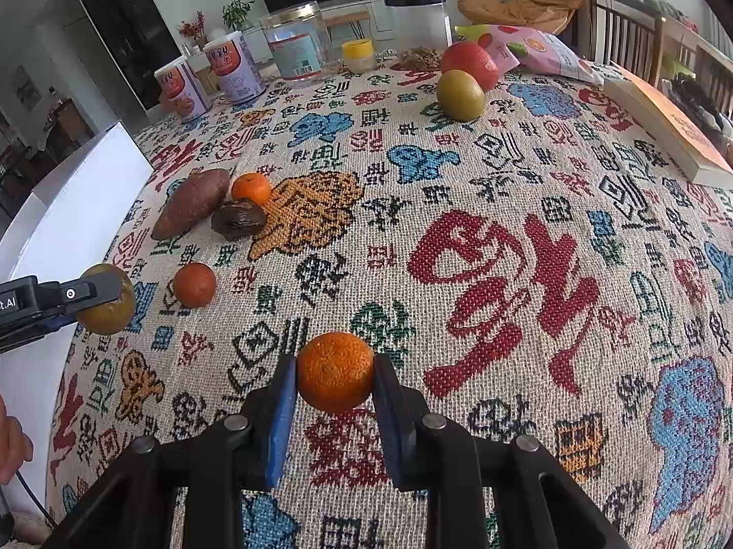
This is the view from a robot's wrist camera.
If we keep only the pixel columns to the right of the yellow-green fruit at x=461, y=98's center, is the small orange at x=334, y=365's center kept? no
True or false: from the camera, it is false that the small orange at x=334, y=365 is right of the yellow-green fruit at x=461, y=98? true
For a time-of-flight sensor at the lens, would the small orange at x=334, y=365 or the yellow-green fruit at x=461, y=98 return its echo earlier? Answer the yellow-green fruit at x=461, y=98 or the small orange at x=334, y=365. the small orange
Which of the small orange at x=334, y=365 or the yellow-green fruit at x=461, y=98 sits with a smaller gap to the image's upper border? the yellow-green fruit
